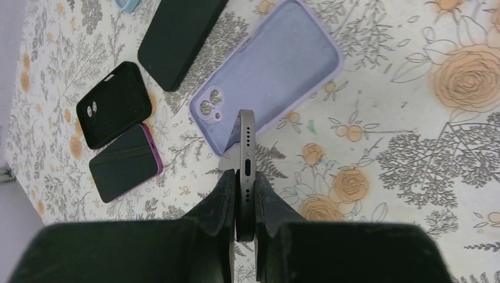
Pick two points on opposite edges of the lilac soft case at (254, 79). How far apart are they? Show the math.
True size ≈ 15.5 cm
Endpoints: (197, 124), (323, 27)
Size in the image = √((323 - 197)² + (124 - 27)²) = 159 px
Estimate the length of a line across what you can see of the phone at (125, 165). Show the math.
True size ≈ 6.9 cm
Endpoints: (112, 142), (137, 185)
Size in the image = √((137 - 112)² + (185 - 142)²) = 50 px
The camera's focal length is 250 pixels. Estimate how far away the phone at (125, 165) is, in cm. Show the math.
Distance from the camera = focal length × true size / size in the image = 250 × 6.9 / 50 = 34.5 cm
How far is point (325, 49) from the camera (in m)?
0.199
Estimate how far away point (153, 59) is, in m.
0.286
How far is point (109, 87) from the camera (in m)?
0.343
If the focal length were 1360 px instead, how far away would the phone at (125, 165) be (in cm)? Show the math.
Distance from the camera = focal length × true size / size in the image = 1360 × 6.9 / 50 = 187.7 cm
